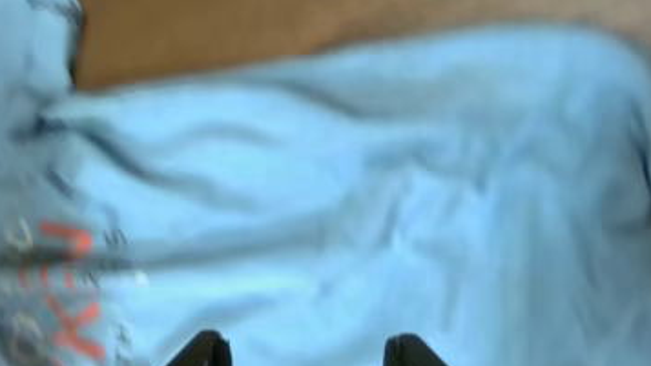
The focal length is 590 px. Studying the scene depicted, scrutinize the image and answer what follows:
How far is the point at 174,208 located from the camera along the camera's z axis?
0.335 meters

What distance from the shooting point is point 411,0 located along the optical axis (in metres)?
0.247

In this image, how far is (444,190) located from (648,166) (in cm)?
7.8

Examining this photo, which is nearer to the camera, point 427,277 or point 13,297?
point 427,277

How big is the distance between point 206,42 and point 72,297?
206 millimetres

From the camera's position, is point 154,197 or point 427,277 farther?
point 154,197

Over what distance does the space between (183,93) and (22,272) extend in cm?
20.4

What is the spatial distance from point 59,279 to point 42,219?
42mm

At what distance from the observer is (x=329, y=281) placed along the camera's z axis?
0.964 ft

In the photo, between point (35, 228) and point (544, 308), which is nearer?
point (544, 308)

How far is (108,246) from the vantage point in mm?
367

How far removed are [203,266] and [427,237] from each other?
133mm

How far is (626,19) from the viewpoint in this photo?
0.695 ft

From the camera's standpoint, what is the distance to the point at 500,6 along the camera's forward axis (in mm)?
231

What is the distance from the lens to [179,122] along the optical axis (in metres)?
0.321

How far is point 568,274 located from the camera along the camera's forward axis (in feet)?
0.787

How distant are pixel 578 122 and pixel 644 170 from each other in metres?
0.029

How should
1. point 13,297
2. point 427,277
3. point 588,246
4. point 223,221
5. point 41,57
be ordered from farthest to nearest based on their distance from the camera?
1. point 13,297
2. point 41,57
3. point 223,221
4. point 427,277
5. point 588,246

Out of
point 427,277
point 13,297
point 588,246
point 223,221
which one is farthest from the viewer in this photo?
point 13,297

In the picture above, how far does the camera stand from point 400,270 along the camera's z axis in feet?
0.900

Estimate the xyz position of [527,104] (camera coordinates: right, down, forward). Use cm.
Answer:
(7.9, -3.1, 23.4)

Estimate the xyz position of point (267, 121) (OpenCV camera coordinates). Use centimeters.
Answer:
(-2.9, -3.1, 29.3)

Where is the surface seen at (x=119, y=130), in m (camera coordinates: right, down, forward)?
(-0.122, -0.031, 0.344)
